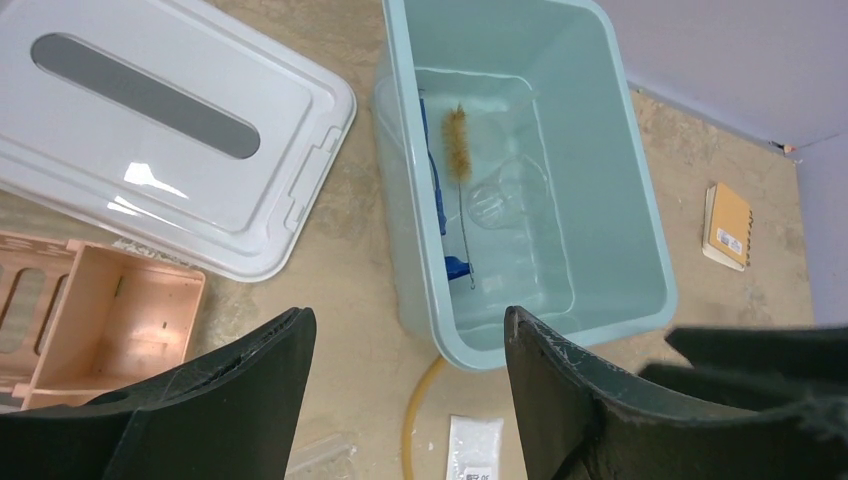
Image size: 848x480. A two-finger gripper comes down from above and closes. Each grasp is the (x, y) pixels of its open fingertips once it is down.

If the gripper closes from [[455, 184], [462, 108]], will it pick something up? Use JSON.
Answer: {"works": false, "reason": "blocked"}

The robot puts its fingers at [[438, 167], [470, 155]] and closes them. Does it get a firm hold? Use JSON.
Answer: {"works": true}

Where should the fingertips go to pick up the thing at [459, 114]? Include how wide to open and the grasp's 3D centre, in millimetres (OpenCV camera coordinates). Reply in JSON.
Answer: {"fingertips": [[440, 141], [469, 148]], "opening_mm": 34, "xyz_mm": [26, -103, 447]}

